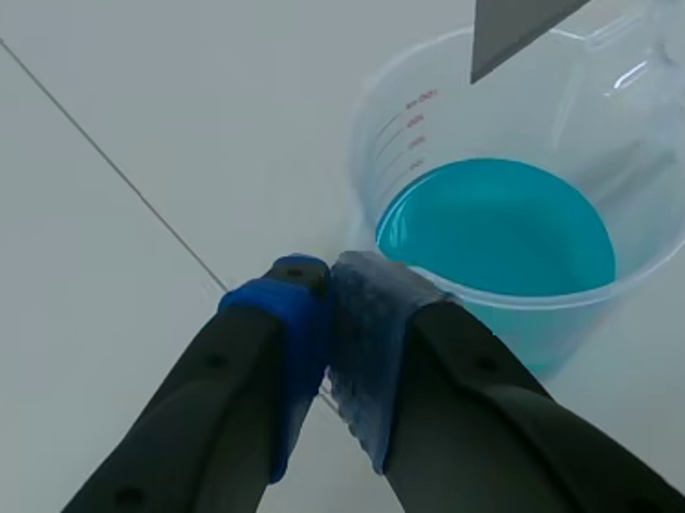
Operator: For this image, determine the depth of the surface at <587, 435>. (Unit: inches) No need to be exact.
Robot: around 3 in
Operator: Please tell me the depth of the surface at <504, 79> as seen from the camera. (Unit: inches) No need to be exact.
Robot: around 9 in
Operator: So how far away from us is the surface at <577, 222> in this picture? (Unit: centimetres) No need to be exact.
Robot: around 25 cm
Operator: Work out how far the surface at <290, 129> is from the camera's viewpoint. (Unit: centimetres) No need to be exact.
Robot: around 31 cm
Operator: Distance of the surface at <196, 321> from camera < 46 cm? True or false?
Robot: true
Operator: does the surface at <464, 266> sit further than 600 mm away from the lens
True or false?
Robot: false
